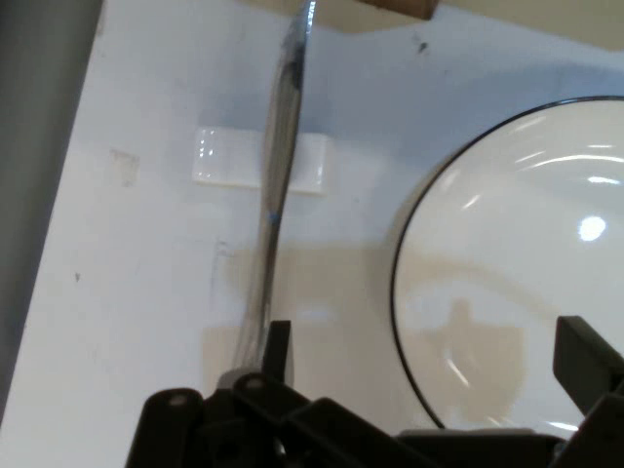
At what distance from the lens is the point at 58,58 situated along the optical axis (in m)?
0.468

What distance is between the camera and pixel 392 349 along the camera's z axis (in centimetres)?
31.4

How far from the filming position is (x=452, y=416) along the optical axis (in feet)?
0.974

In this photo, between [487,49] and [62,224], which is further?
[62,224]

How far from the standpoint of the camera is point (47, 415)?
35.5 cm

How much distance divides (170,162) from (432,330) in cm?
17.5

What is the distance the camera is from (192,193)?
0.339 meters

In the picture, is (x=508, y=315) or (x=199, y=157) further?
(x=199, y=157)

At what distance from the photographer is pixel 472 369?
30.2cm

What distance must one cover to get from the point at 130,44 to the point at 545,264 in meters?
0.263

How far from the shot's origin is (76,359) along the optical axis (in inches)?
13.84

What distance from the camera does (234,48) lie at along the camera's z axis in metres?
0.337

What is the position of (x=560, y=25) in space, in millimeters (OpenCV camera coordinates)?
(125, -105, 300)

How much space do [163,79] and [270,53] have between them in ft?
0.215

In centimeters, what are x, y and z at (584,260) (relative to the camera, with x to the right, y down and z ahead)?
(13.4, 1.4, 29.3)

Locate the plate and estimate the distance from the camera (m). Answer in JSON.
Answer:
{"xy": [527, 293], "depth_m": 0.299}

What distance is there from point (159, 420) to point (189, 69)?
0.266m

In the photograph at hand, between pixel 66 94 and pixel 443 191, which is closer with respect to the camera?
pixel 443 191

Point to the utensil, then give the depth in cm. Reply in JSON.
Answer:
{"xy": [278, 175], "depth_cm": 31.7}
